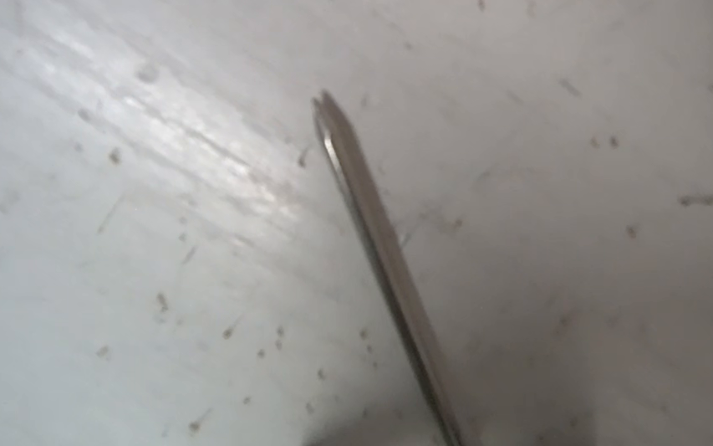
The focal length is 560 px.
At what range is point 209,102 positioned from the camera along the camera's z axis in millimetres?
75

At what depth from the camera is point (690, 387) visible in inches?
3.23

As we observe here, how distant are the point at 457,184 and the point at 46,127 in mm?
54

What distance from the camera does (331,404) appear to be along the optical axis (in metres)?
0.09

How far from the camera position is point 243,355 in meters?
0.09

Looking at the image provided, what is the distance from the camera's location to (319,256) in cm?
8.2

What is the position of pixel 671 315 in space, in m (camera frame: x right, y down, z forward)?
(0.046, 0.013, 0.078)

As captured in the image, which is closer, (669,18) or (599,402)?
(669,18)

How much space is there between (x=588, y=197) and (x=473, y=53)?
0.02 meters

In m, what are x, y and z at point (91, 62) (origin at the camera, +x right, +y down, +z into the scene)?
(-0.033, -0.019, 0.075)

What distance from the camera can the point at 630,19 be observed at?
0.06 meters

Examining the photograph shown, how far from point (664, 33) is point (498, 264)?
0.04m

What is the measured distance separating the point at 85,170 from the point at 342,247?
35 mm

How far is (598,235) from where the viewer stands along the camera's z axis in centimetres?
7.4

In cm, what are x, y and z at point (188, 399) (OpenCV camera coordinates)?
(-2.5, 2.5, 9.5)

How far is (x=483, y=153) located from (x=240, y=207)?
34 mm

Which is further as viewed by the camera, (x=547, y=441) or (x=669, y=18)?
(x=547, y=441)

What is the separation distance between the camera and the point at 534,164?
7.2cm

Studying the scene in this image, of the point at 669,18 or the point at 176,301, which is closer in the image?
the point at 669,18

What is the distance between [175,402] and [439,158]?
56 mm

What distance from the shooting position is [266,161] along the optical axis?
0.08 metres
